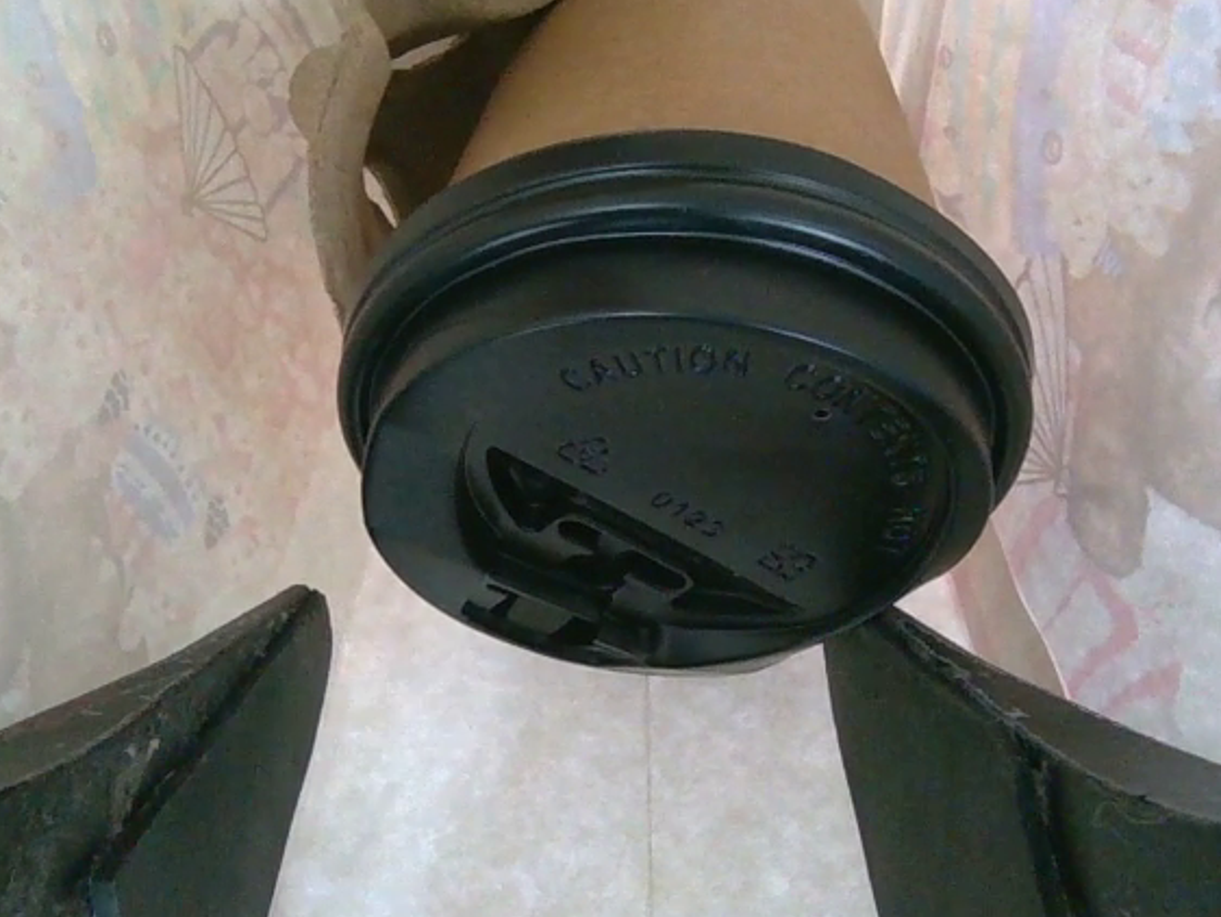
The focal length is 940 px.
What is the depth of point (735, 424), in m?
0.096
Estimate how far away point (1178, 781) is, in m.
0.075
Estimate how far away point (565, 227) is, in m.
0.092
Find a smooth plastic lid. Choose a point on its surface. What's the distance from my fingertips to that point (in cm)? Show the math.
Where the fingertips would meet: pixel (575, 601), depth ≈ 14.9 cm
Smooth plastic lid: pixel (685, 383), depth ≈ 9.2 cm
Ahead = object depth − fingertip depth = 9.2 − 14.9 = -5.7 cm
Right of the fingertips ≈ 1.2 cm
Down from the fingertips ≈ -2.9 cm
Distance = √(ahead² + right² + down²) = √((-5.7)² + 1.2² + (-2.9)²) = 6.5 cm
